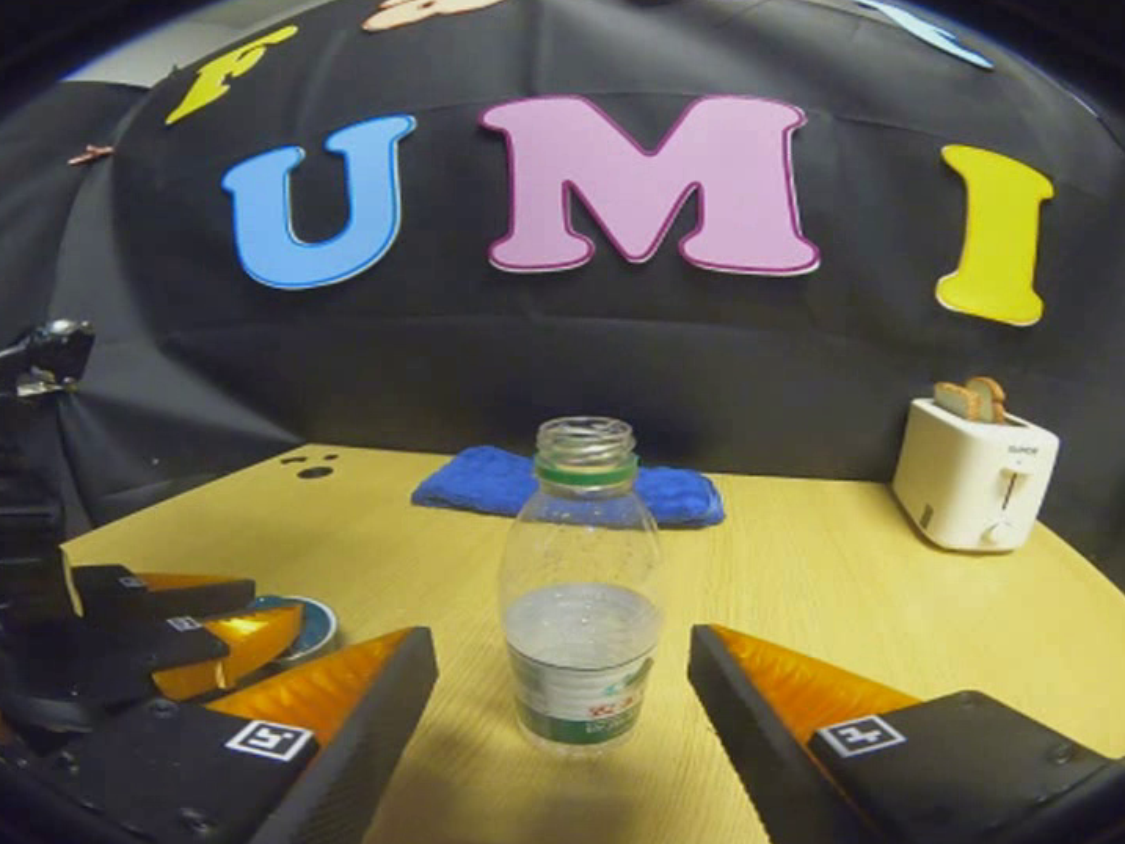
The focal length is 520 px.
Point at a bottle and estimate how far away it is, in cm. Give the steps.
Location: (581, 618)
Opposite edges: (499, 586), (653, 586)
Span in the image = 653 - 499 = 154 px
Actual span ≈ 5.6 cm
Distance = focal length · actual span / span in the image = 520 · 5.6 / 154 = 18.9 cm
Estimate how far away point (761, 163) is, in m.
0.441
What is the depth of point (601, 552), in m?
0.173
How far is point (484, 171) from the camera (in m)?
0.525
